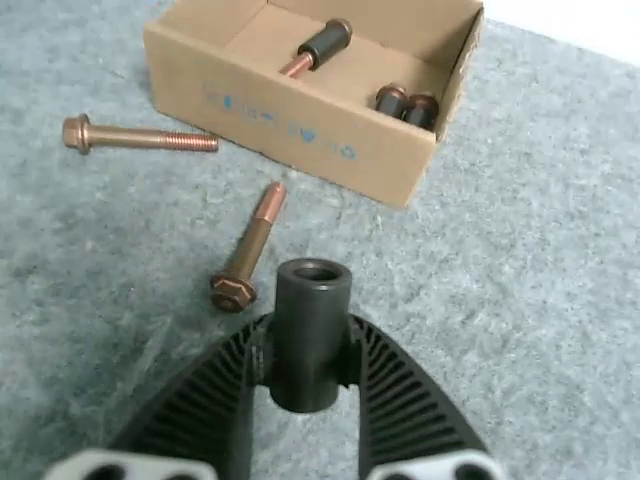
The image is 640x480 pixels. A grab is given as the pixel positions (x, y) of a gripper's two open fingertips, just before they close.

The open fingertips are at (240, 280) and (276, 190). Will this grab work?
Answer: No

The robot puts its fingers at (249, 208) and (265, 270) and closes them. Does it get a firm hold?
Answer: No

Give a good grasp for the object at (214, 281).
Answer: [[219, 233], [291, 249]]

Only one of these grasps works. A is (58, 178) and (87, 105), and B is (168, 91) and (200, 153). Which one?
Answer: A

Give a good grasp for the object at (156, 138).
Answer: [[82, 107], [112, 175]]

